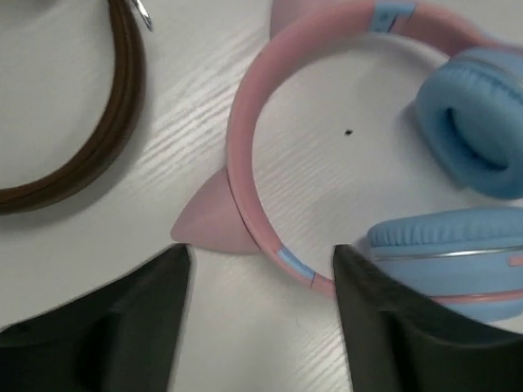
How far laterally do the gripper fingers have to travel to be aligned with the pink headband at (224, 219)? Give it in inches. left by 0.9
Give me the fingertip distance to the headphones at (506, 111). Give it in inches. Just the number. 5.4
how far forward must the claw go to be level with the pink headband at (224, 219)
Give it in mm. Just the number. 55
